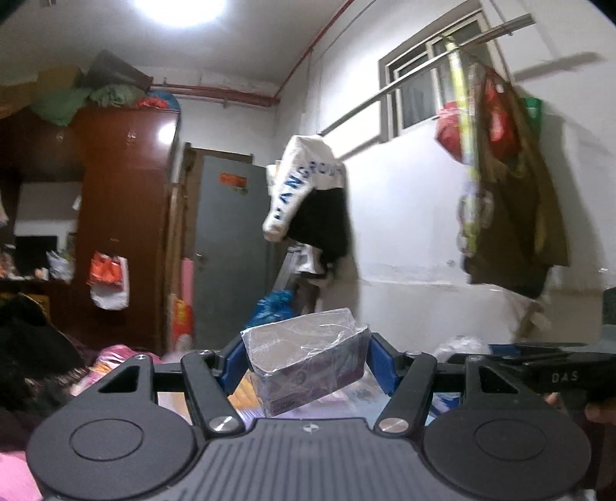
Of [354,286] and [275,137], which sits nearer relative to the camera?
[354,286]

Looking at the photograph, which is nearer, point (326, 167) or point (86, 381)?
point (86, 381)

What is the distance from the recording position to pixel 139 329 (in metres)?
2.11

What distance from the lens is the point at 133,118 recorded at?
1.95m

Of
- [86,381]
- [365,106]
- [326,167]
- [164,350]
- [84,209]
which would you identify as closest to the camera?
[86,381]

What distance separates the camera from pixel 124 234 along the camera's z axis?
6.682 ft

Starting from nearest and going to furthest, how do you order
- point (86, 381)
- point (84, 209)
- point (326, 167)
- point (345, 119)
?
point (86, 381), point (345, 119), point (326, 167), point (84, 209)

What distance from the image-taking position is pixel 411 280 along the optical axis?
1.13 metres

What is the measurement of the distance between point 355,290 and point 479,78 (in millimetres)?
1151

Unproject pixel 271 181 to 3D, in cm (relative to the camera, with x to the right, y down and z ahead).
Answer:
(-23.2, -58.9, 177.0)

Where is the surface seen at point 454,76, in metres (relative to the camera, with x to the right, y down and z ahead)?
(0.398, -0.533, 0.565)

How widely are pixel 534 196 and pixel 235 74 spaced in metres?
3.27

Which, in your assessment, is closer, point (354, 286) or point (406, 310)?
point (406, 310)

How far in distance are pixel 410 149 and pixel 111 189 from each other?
2.29m

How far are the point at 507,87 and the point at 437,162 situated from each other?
1.505ft

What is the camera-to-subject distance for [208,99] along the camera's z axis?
8.917 feet

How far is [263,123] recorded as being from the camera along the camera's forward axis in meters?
3.02

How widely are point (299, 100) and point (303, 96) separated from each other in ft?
0.32

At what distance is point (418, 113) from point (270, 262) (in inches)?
83.15

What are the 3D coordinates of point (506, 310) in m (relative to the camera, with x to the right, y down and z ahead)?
(0.608, 0.113, 0.721)

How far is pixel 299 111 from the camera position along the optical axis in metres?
2.35

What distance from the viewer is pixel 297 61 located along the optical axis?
233.8 centimetres

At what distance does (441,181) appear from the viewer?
38.97 inches
